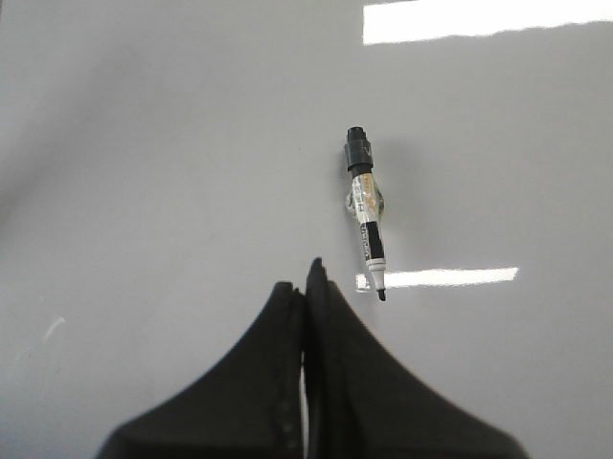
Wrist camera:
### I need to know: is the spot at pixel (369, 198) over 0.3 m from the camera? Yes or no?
yes

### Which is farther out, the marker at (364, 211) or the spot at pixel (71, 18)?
Farther: the spot at pixel (71, 18)

